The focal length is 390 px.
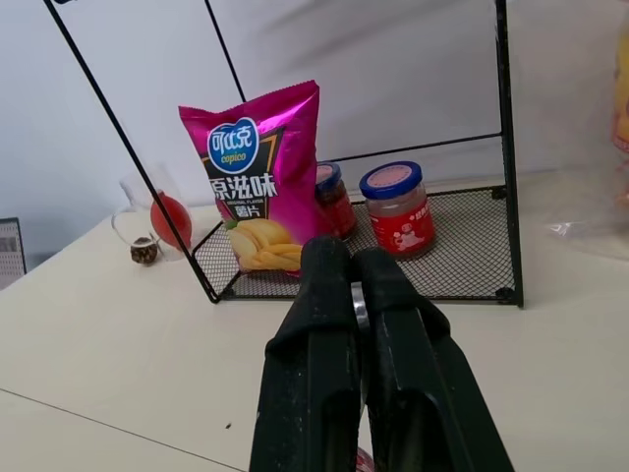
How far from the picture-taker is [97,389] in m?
0.36

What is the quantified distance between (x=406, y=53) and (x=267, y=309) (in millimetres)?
315

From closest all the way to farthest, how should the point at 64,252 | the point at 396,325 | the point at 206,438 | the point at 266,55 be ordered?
the point at 396,325 < the point at 206,438 < the point at 266,55 < the point at 64,252

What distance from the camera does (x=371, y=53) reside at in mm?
443

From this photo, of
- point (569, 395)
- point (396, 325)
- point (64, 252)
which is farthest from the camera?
point (64, 252)

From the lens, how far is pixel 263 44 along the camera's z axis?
486 mm

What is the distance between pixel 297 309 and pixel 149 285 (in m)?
0.49

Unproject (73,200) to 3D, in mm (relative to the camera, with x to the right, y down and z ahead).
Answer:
(-534, -80, 864)

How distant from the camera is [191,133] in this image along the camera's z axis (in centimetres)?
35.5

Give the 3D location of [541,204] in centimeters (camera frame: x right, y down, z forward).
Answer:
(22.9, -3.2, 38.4)

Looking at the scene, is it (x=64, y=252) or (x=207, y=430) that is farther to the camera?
(x=64, y=252)

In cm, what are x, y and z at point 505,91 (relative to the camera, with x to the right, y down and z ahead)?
(10.8, -8.0, 21.3)

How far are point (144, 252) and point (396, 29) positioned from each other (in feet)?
1.41

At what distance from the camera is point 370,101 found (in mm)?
473

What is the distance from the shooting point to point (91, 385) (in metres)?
0.37

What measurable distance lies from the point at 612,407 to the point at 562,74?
1.002 ft

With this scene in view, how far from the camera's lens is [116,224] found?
2.522 ft

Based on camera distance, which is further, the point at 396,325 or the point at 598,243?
the point at 598,243

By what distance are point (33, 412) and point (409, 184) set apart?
1.331 ft

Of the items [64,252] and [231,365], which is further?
[64,252]

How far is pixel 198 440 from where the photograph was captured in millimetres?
277

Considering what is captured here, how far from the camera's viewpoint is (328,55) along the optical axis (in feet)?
1.52
